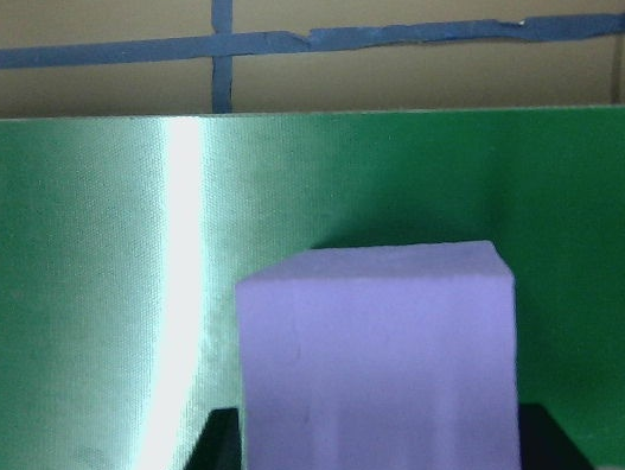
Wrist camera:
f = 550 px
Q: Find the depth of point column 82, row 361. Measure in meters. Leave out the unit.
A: 0.203
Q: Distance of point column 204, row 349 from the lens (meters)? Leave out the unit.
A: 0.190
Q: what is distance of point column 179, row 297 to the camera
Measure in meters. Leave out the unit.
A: 0.191
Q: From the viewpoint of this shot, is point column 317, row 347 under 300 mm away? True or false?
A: true
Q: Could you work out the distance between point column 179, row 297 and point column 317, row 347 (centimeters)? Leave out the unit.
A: 8.3
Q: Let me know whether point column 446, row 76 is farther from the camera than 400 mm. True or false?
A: false
